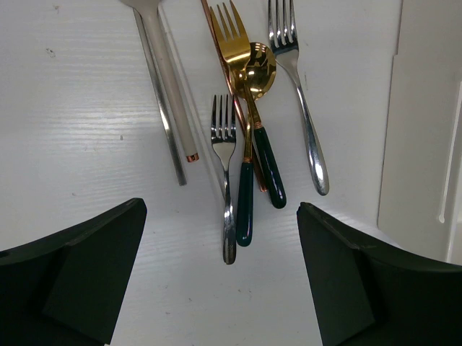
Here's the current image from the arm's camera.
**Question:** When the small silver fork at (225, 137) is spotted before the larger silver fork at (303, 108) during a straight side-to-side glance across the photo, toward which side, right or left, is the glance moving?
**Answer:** right

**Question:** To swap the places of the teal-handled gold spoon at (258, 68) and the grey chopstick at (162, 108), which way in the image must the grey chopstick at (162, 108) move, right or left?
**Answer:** right

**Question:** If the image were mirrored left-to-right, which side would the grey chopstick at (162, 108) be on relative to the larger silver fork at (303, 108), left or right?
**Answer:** right

